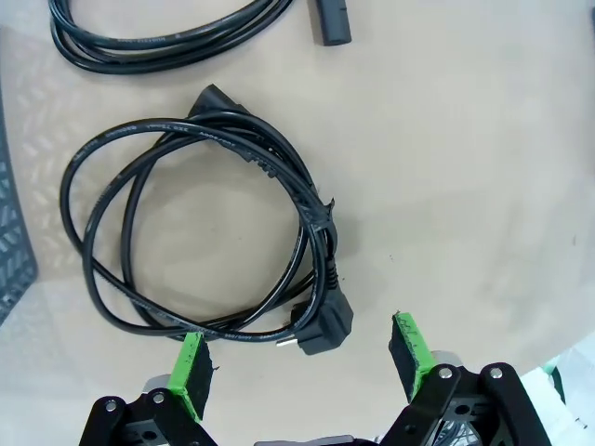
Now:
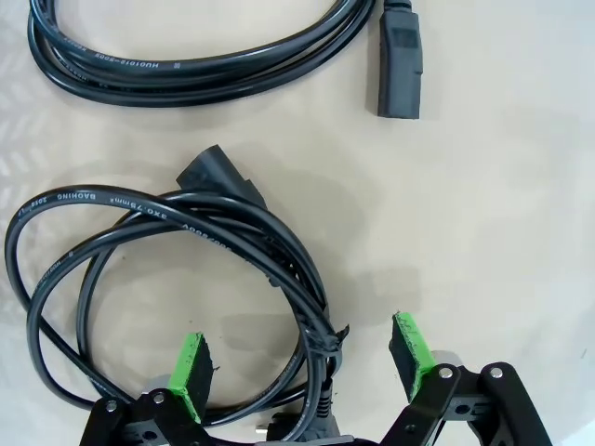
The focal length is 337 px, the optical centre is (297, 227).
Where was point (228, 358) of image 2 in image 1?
[250, 256]
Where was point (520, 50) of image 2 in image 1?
out of view
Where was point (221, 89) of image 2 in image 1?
[209, 48]
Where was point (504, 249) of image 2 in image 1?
[455, 134]
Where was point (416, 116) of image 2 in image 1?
[349, 39]
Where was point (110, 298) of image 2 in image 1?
[147, 225]
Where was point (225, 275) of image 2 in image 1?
[235, 183]
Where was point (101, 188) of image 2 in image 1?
[139, 121]
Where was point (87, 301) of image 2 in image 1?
[130, 229]
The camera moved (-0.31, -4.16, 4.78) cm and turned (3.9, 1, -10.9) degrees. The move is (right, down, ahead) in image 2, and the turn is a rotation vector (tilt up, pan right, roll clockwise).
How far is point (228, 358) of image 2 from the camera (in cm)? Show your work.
Same point in image 1: (250, 256)
Lens distortion: too large to triangulate
Estimated depth ≈ 16.5 cm
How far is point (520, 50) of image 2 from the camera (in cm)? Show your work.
Same point in image 1: out of view, so can't triangulate
Estimated depth ≈ 13.5 cm
